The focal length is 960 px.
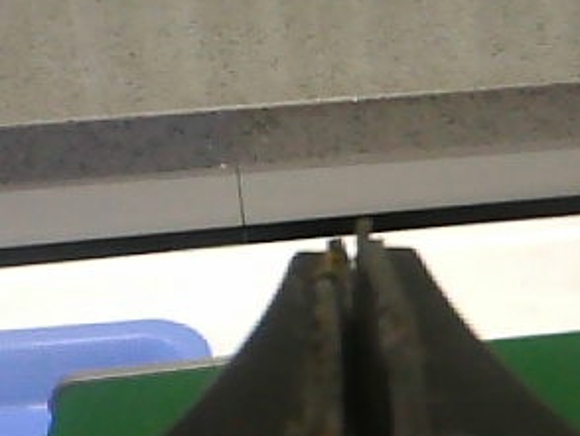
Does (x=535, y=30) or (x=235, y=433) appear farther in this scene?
(x=535, y=30)

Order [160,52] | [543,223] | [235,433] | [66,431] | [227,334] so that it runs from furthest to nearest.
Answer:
[160,52] > [543,223] > [227,334] > [66,431] > [235,433]

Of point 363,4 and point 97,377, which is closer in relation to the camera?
point 97,377

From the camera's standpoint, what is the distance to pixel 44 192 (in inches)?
23.38

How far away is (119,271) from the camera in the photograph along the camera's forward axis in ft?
1.956

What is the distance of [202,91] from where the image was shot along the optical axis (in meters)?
0.577

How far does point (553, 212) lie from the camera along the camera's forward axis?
0.608m

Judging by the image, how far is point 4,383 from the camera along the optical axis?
0.503 m

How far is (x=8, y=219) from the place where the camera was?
0.604 meters

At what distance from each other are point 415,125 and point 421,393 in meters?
0.488

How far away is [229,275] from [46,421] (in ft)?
0.444

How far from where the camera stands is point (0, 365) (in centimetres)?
50.1

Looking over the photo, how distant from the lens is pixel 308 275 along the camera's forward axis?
0.112m

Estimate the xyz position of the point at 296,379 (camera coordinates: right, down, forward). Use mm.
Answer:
(1, 14, 88)

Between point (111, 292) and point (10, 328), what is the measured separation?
0.056m

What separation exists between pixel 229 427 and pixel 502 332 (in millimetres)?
451

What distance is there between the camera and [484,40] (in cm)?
60.5

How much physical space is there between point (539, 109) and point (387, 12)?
0.492ft

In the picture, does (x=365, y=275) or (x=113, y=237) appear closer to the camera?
(x=365, y=275)

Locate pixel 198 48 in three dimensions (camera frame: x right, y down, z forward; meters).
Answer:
(-0.061, -0.111, 0.632)

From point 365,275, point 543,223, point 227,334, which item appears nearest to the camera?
point 365,275

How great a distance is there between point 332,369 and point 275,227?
0.523 m

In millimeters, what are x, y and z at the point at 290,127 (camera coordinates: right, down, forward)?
(0, -53, 564)
